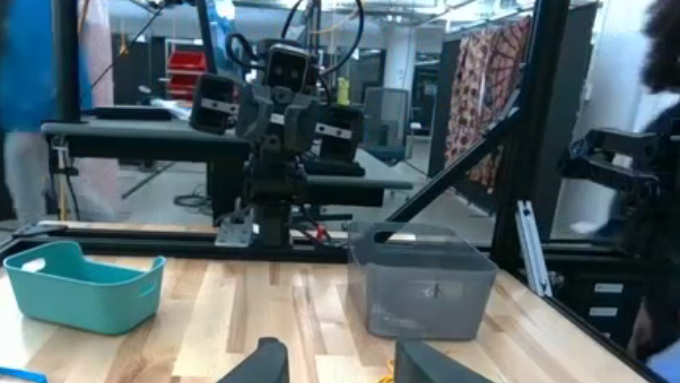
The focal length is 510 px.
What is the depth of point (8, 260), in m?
0.530
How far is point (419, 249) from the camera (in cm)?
68.4
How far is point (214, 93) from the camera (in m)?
0.566
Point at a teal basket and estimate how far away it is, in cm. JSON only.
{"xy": [88, 295], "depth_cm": 49.0}
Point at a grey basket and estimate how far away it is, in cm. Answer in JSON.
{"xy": [421, 275], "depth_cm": 51.2}
